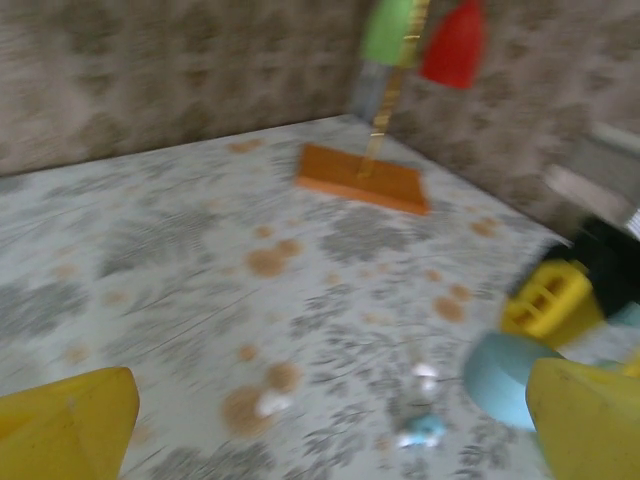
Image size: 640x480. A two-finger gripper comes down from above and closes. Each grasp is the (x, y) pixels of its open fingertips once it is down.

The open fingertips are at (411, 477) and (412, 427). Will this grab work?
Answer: No

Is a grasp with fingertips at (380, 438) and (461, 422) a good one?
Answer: Yes

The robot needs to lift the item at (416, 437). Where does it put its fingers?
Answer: [[394, 432], [450, 428]]

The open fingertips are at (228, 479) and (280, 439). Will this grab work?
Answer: No

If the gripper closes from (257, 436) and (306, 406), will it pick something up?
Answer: No

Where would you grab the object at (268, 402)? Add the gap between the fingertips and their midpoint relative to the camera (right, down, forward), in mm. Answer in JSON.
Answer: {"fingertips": [[262, 386], [282, 425]], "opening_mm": 36, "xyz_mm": [-41, 133, 312]}

